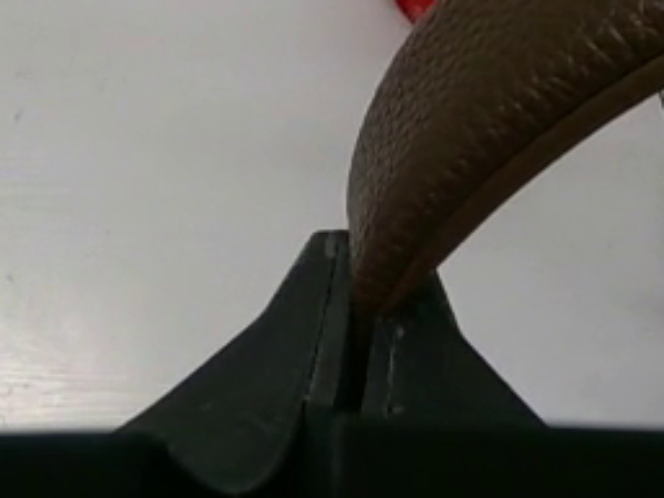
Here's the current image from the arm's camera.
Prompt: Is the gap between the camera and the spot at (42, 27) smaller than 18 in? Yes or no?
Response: No.

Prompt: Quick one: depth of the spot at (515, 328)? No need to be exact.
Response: About 26 in.

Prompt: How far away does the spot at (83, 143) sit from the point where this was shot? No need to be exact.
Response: About 24 in.

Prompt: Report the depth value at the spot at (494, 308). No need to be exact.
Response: About 26 in.

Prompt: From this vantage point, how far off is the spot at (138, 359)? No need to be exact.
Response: About 24 in.

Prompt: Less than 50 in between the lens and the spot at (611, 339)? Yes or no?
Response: Yes.

